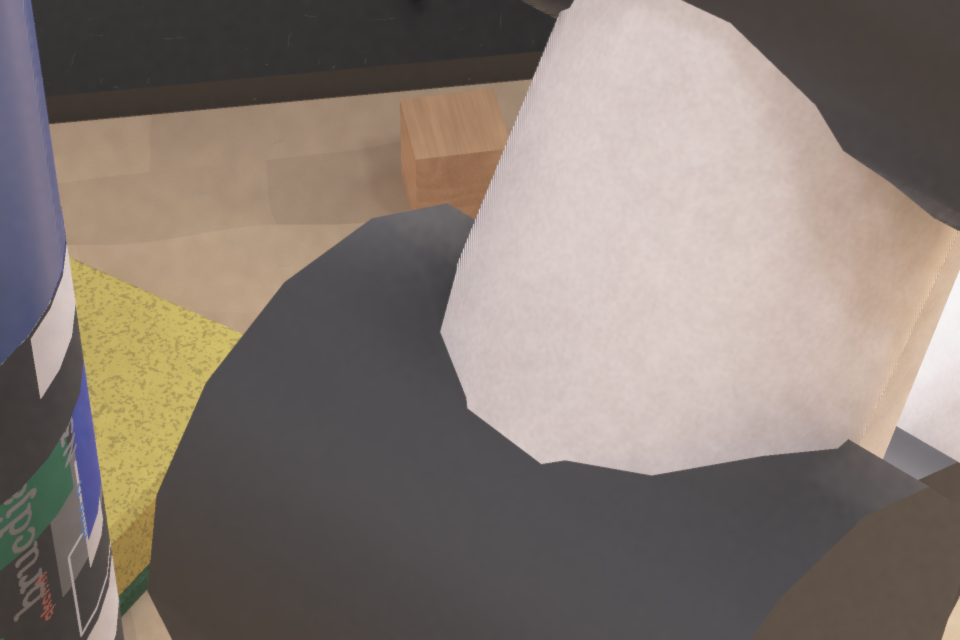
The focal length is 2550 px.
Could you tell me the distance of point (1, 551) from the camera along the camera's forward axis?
1.343ft

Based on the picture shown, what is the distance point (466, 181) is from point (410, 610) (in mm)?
332

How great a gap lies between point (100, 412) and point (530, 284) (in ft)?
0.88

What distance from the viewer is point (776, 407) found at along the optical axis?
1.006 ft

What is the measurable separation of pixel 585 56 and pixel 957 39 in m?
0.05

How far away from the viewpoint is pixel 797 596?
0.30 meters

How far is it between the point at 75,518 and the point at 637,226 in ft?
0.53

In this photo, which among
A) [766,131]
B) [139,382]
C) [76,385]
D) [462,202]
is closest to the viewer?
[766,131]

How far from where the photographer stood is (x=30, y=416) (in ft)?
1.32

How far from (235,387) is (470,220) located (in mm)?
44

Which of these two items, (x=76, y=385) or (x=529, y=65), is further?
(x=529, y=65)

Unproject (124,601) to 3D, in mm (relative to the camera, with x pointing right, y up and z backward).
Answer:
(-76, -61, -549)

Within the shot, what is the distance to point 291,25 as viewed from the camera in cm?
69.0

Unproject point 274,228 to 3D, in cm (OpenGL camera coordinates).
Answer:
(-5.2, 2.3, -64.4)

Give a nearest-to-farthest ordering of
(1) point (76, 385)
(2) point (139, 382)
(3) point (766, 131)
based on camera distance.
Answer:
(3) point (766, 131) < (1) point (76, 385) < (2) point (139, 382)

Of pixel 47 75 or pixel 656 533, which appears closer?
pixel 656 533

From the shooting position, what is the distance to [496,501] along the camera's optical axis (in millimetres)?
309

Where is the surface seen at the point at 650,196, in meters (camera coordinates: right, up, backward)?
(0.020, 0.014, -0.299)

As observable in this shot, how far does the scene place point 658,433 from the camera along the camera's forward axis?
305 millimetres

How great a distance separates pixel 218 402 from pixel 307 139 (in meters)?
0.35

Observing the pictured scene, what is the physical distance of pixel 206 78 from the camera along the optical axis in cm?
67.3

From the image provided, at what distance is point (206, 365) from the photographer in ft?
1.87

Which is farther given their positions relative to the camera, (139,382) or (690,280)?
(139,382)
